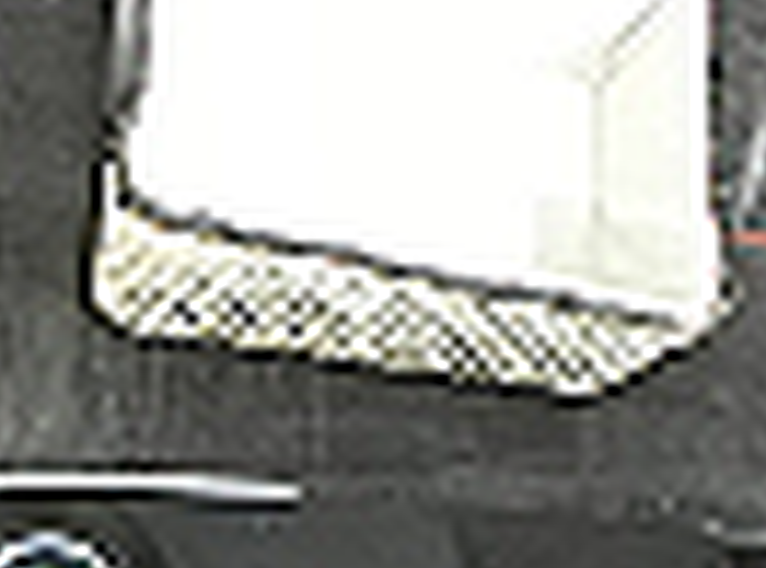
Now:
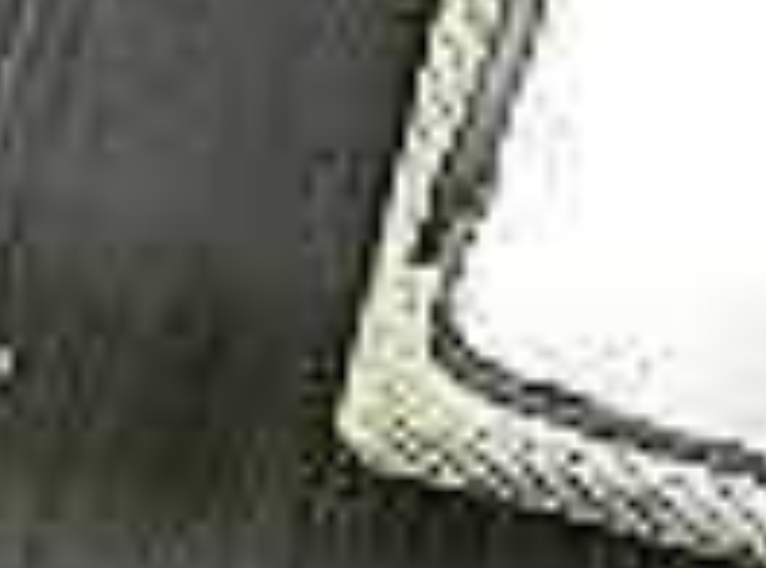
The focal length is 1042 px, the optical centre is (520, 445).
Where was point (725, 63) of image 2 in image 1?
[356, 10]
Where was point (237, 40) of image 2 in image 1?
out of view
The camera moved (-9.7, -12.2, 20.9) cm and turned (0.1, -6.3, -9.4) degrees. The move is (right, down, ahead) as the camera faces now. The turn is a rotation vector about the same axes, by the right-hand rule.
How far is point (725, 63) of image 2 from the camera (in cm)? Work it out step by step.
In image 1: (356, 10)
Lens distortion: small
Corrected for the turn = (356, 10) rotated by (-0.1, 6.3, 9.4) degrees = (544, 4)
Parallax in x = 544 - 725 = -181 px
Pixels from centre = 544 - 520 = 24 px
Depth = (focal length · move right - pixels from centre · move ahead) / parallax = (1042 · (-9.7) - 24 · 20.9) / (-181) = (-10107.4 - 501.6) / (-181) = -10609 / (-181) = 58.6 cm
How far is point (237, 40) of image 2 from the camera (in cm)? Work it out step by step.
In image 1: out of view, so can't triangulate
Depth ≈ 51.7 cm
